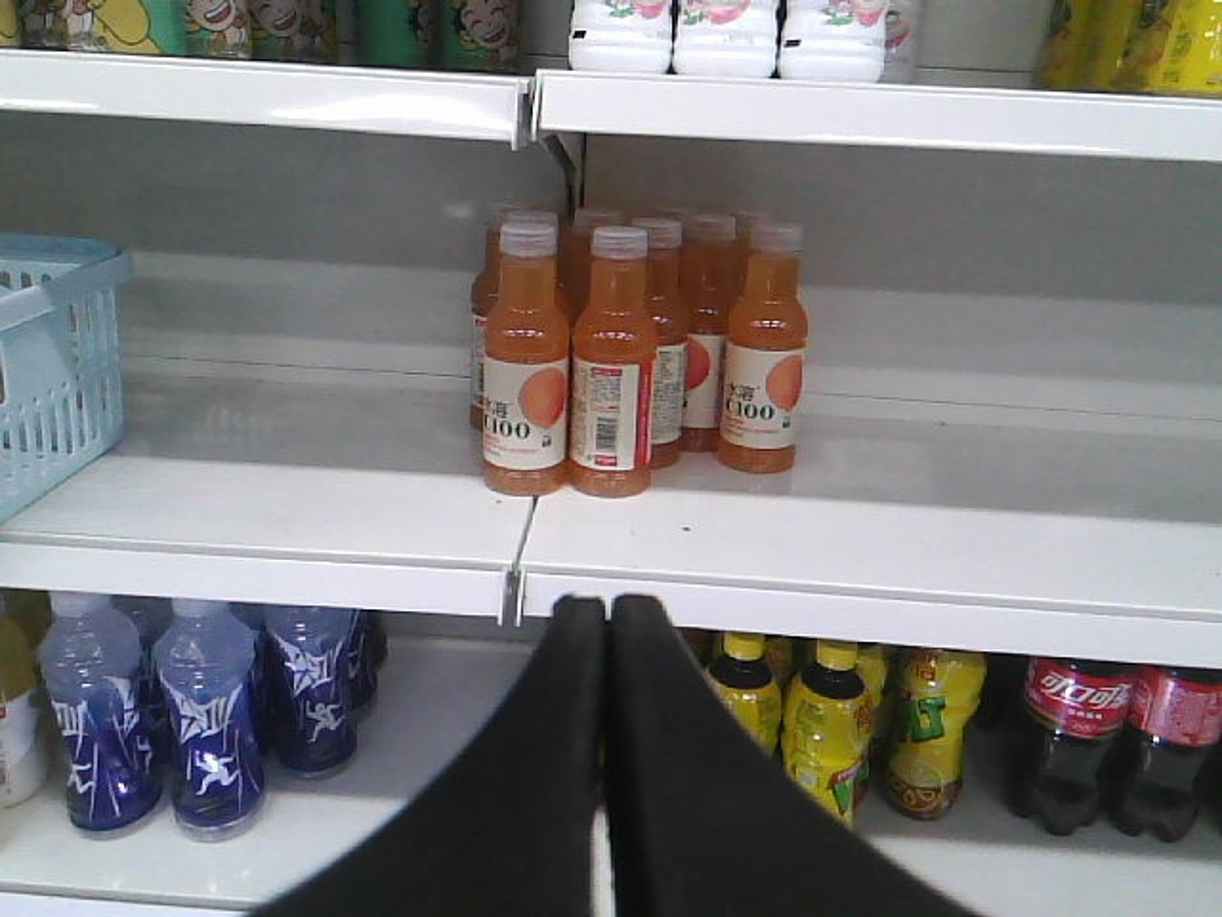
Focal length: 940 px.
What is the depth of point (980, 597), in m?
0.599
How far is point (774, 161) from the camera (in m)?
0.849
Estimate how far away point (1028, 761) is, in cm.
81.0
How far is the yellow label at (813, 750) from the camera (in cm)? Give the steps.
Actual span ≈ 6.2 cm
Edge pixels: (782, 744), (864, 760)
Apparent span = √((864 − 782)² + (760 − 744)²) = 84 px
Distance from the camera = focal length × actual span / apparent span = 940 × 6.2 / 84 = 69.4 cm
